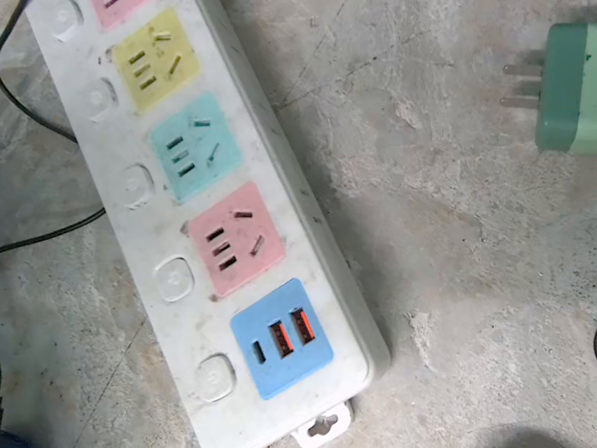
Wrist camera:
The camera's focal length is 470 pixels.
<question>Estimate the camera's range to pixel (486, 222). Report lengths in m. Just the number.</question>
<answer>0.191</answer>
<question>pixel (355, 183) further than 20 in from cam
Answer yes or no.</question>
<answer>no</answer>
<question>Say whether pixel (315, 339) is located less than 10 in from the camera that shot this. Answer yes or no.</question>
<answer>yes</answer>
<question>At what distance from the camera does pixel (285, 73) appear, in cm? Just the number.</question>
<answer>23.9</answer>
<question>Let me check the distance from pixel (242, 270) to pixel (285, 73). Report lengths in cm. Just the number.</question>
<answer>9.5</answer>
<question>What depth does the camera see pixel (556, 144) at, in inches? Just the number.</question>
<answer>6.7</answer>
